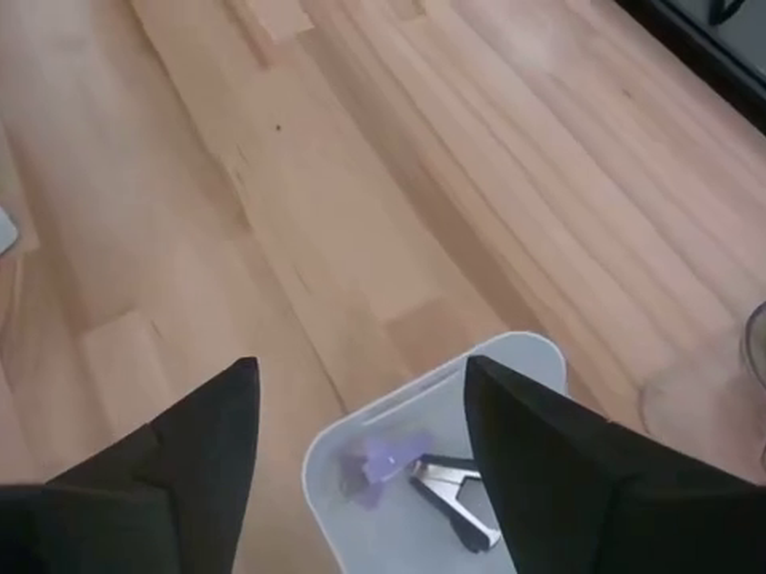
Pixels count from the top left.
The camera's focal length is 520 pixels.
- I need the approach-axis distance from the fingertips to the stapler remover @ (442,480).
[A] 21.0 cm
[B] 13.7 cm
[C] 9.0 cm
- [B] 13.7 cm
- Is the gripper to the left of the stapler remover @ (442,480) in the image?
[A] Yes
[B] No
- [A] Yes
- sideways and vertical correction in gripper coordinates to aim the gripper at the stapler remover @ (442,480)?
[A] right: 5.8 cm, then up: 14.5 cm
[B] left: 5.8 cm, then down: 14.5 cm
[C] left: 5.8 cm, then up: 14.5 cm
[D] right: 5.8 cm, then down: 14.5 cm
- [D] right: 5.8 cm, then down: 14.5 cm
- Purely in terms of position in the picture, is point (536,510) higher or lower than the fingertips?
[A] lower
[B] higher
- [A] lower
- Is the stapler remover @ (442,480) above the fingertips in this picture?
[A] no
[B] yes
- [A] no
